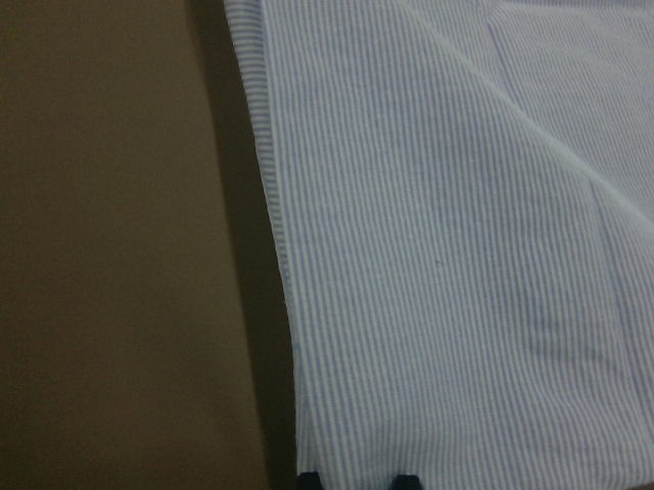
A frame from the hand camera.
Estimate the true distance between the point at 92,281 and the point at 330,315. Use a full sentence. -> distance from the point at 92,281 to the point at 330,315 is roughly 7.9 centimeters
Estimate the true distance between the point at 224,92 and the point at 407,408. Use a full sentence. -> distance from the point at 224,92 to the point at 407,408 is roughly 13.8 centimeters
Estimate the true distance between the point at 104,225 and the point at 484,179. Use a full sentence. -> distance from the point at 104,225 to the point at 484,179 is roughly 14.1 centimeters
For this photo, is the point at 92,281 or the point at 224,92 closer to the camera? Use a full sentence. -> Comparing how far the point at 92,281 and the point at 224,92 are from the camera, the nearer is the point at 92,281.
